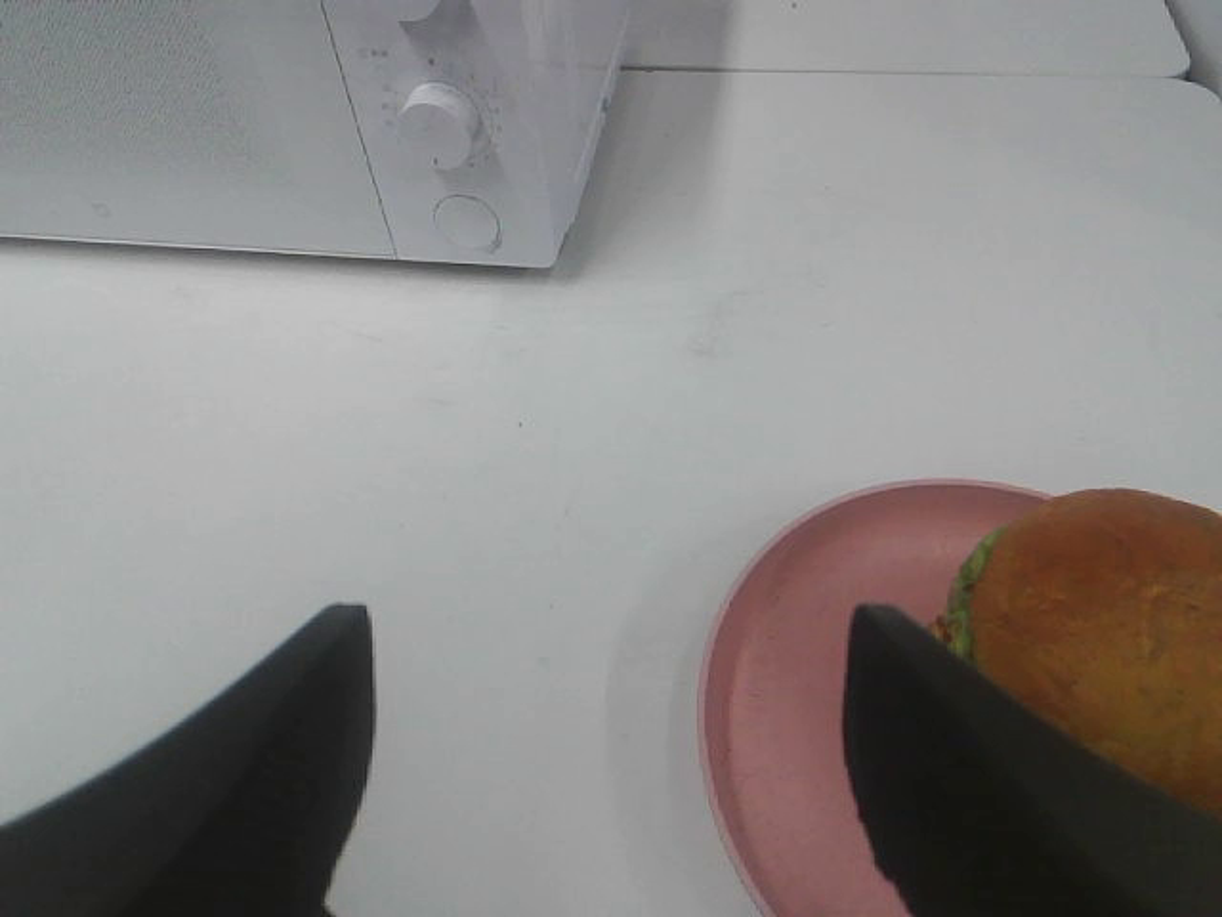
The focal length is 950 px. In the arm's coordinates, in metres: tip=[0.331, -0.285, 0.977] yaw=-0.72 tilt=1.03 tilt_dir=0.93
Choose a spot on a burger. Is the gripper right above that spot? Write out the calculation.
Burger: at (1108, 631)
Where the gripper would land: below the picture
Error right in the picture ≈ 0.128 m
Error up in the picture ≈ 0.072 m
Picture right, in the arm's axes = (cos(yaw), sin(yaw)) = (cos(-0.72), sin(-0.72)) = (0.752, -0.659)
Picture up, in the arm's axes = (-sin(yaw), cos(yaw)) = (0.659, 0.752)
Move = error right × picture right + error up × picture up = 0.128 × (0.752, -0.659) + 0.072 × (0.659, 0.752) = (0.144, -0.030) m
New position = tip + move = (0.331, -0.285) + (0.144, -0.030) = (0.475, -0.315) m
Distance to move = √(0.144² + (-0.030)²) = 0.147 m
Lined up (within 0.02 m)? 0.147 ≥ 0.02, so no
